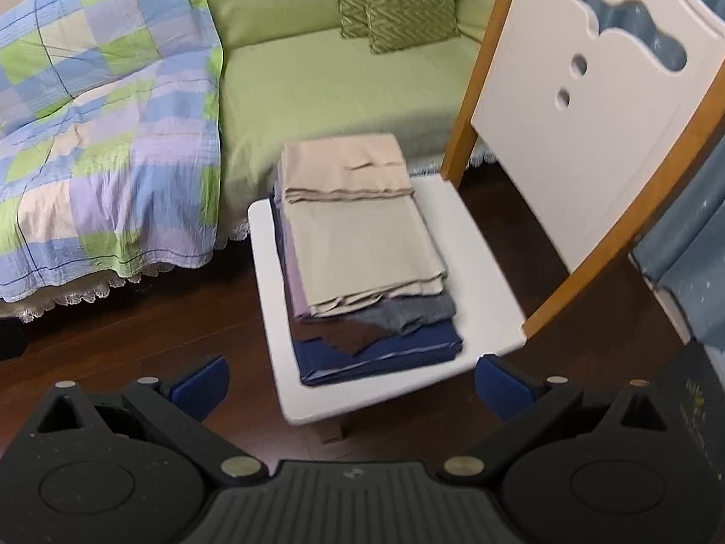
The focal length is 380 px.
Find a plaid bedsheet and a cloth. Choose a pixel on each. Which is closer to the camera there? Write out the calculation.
Plaid bedsheet: at (85, 99), depth ≈ 86.7 cm
Cloth: at (360, 251), depth ≈ 44.6 cm
Comparison: 44.6 < 86.7
Answer: cloth
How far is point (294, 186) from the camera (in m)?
0.471
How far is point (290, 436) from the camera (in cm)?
83.9
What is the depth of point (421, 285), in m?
0.436
